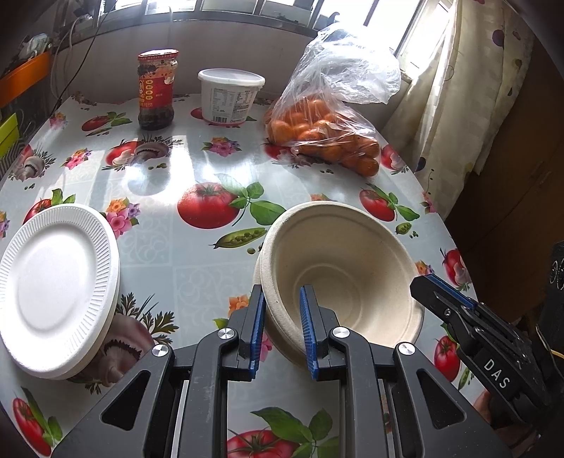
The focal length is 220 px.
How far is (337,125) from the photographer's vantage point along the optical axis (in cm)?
31.6

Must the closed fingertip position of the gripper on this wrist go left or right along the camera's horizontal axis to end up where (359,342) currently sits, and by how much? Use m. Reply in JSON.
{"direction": "right", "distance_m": 0.031}

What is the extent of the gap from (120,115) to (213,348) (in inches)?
18.64

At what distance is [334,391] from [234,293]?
0.404 ft

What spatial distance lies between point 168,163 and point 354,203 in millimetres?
262

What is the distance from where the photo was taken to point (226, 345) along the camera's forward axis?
0.074 metres

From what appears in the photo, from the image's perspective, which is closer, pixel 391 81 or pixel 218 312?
pixel 218 312

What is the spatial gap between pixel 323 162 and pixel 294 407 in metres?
0.339

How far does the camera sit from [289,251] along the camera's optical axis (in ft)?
0.541

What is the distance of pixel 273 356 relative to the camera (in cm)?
15.4

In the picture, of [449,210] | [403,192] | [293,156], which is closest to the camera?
[293,156]

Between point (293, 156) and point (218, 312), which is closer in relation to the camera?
point (218, 312)

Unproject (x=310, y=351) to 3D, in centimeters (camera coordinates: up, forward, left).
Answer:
(-4.7, 7.8, -1.2)

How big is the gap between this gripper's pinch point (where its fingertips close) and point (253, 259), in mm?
76

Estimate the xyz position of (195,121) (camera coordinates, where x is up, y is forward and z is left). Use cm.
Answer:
(20.6, 32.8, 15.3)

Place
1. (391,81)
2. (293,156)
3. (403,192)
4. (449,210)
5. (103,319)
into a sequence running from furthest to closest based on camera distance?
(449,210) > (403,192) > (293,156) > (391,81) > (103,319)

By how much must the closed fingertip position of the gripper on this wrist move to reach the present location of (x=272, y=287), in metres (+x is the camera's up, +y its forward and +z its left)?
(0.006, -0.014, 0.004)

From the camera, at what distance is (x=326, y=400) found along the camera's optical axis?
139 mm

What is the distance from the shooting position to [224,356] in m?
0.072

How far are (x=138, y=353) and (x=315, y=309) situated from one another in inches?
5.54

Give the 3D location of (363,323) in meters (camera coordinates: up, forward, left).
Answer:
(-0.074, 0.163, -0.070)

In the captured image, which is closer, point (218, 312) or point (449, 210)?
point (218, 312)

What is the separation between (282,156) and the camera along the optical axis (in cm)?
31.9

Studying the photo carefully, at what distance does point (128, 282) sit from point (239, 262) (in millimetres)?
106

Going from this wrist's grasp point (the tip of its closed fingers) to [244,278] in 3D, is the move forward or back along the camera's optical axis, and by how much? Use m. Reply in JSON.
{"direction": "forward", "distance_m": 0.057}

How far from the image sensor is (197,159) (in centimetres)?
26.4

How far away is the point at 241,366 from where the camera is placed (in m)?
0.067
